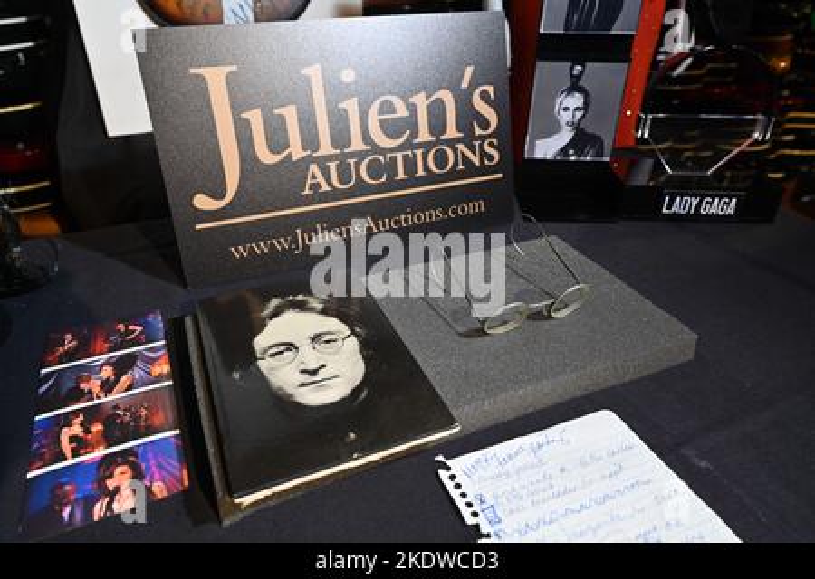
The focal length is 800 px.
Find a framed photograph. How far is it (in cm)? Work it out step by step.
Pixel: (575, 111)
Endpoints: (546, 158), (604, 62)
Size in pixels = sqrt((604 - 546)^2 + (158 - 62)^2) = 112 px
Physical size ≈ 15.0 cm
Depth = focal length * physical size / size in pixels = 800 * 15.0 / 112 = 107.1 cm
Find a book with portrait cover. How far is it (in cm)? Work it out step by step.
Pixel: (305, 393)
Endpoints: (196, 386), (442, 400)
Size in pixels = sqrt((442 - 196)^2 + (400 - 386)^2) = 246 px
Physical size ≈ 22.3 cm
Depth = focal length * physical size / size in pixels = 800 * 22.3 / 246 = 72.5 cm
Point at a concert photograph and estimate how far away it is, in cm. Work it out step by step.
Pixel: (100, 427)
Endpoints: (31, 449), (172, 404)
Size in pixels = sqrt((172 - 31)^2 + (449 - 404)^2) = 148 px
Physical size ≈ 13.2 cm
Depth = focal length * physical size / size in pixels = 800 * 13.2 / 148 = 71.4 cm
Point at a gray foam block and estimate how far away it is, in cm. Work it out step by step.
Pixel: (538, 344)
Endpoints: (415, 355), (683, 326)
Size in pixels = sqrt((683 - 415)^2 + (355 - 326)^2) = 270 px
Physical size ≈ 26.3 cm
Depth = focal length * physical size / size in pixels = 800 * 26.3 / 270 = 77.9 cm
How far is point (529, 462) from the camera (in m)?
0.693
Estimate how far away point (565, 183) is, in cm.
111.9
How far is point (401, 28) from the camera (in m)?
0.913
